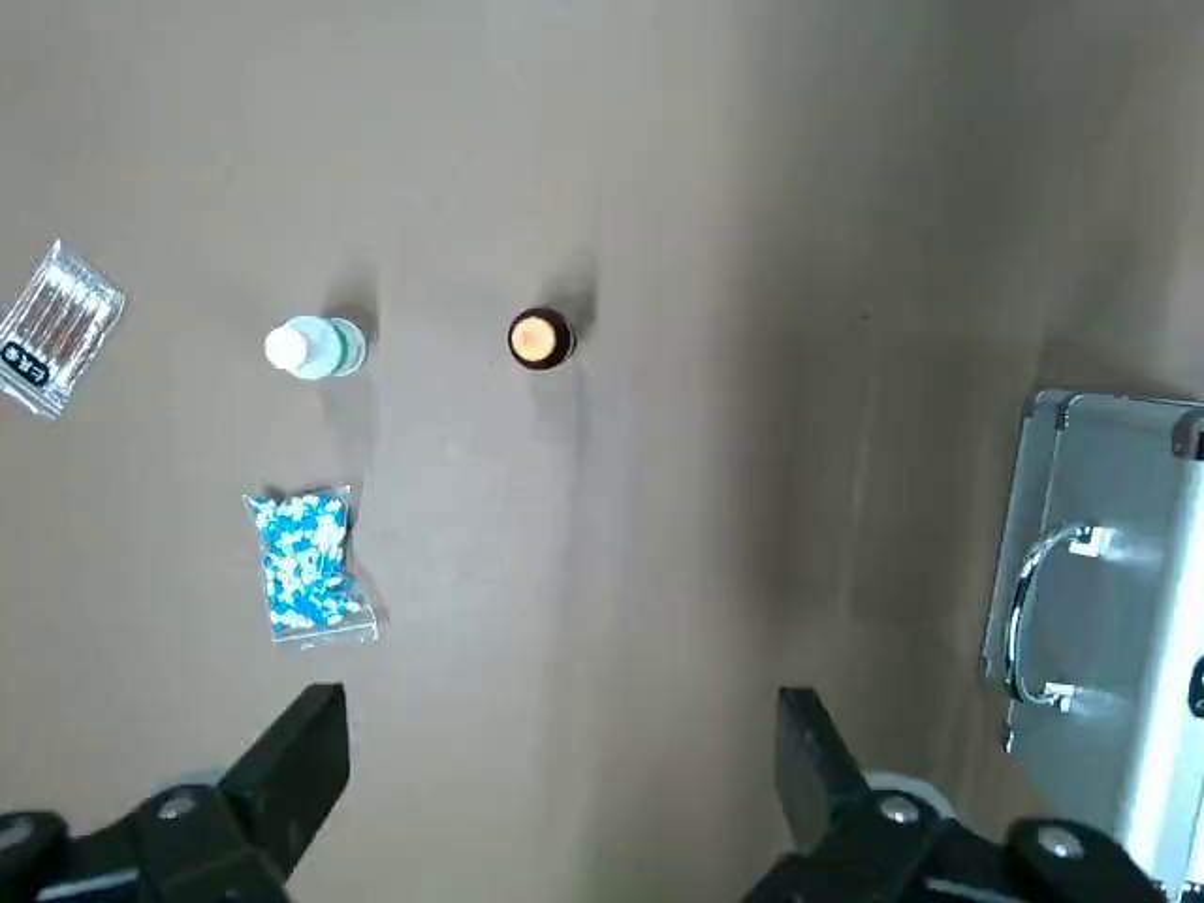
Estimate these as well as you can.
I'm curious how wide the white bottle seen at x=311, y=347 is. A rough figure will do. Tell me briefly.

Around 0.04 metres across.

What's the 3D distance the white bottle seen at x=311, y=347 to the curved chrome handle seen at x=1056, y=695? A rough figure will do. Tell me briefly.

roughly 0.52 metres

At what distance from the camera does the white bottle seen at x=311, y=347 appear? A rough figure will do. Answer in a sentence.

The white bottle seen at x=311, y=347 sits about 0.51 metres away.

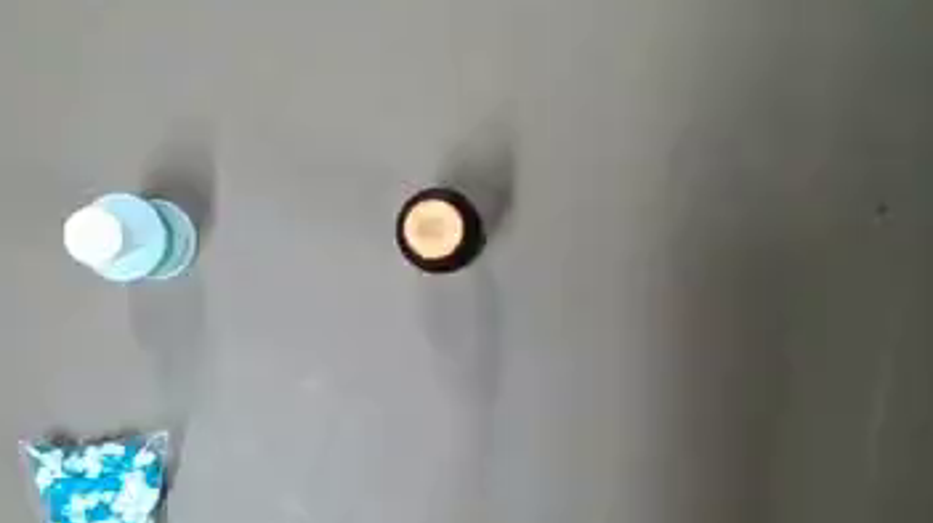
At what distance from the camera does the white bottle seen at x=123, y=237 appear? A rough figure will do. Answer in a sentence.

The white bottle seen at x=123, y=237 sits about 0.52 metres away.

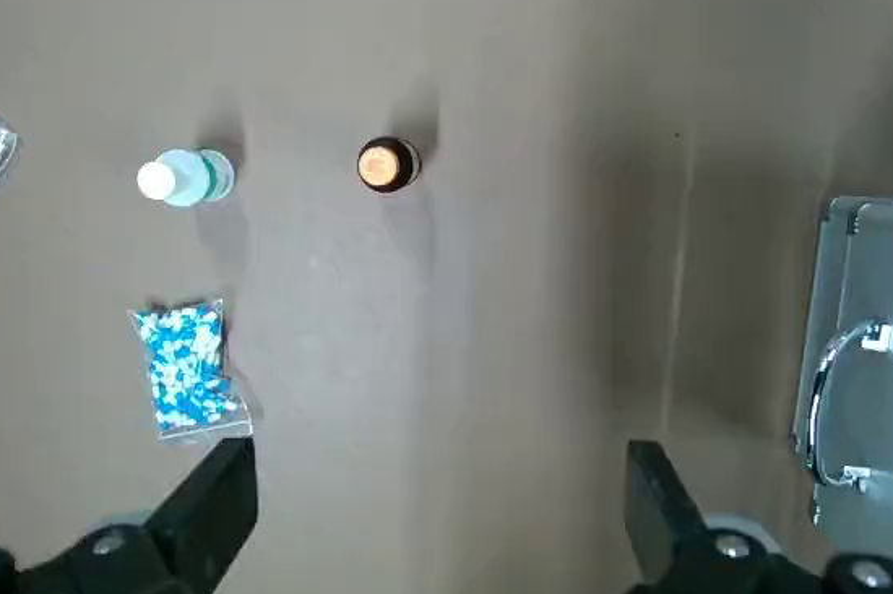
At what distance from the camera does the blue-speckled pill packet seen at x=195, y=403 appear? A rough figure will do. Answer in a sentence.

The blue-speckled pill packet seen at x=195, y=403 sits about 0.60 metres away.

